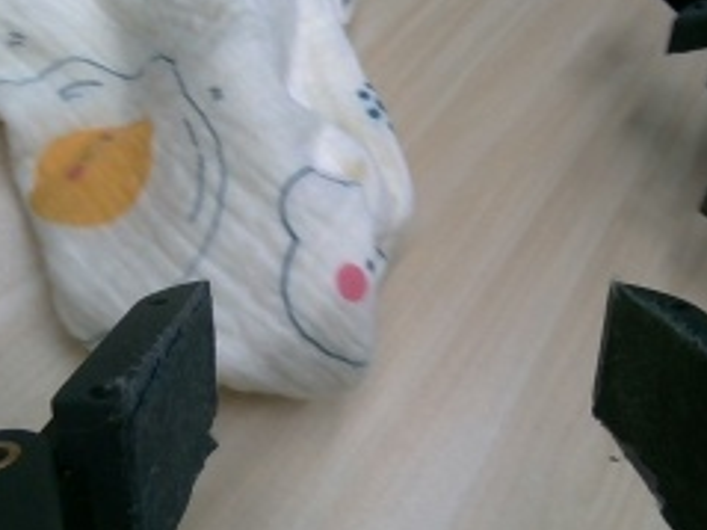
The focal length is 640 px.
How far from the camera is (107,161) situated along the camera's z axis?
0.492 ft

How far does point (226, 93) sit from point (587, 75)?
0.750ft

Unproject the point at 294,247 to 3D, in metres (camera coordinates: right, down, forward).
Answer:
(-0.013, -0.004, 0.144)

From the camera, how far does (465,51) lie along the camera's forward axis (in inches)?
10.91

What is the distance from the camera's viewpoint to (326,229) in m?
0.147

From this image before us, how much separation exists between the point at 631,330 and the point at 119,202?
111 mm

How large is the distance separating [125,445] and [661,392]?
6.8 cm

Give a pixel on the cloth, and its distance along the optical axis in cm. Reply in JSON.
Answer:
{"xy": [196, 152], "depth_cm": 14.3}

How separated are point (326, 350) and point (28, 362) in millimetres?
69

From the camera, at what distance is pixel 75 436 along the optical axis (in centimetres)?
6.6

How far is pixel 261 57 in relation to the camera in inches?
5.81

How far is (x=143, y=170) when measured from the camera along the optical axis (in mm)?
147

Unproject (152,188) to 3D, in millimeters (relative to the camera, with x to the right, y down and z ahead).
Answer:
(-46, -17, 145)

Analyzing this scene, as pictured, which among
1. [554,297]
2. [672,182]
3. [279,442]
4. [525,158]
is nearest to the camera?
[279,442]

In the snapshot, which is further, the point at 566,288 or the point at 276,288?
the point at 566,288

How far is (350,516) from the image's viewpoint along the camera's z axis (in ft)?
0.536

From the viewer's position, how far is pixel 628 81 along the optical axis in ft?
1.080

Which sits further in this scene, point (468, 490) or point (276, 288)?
point (468, 490)
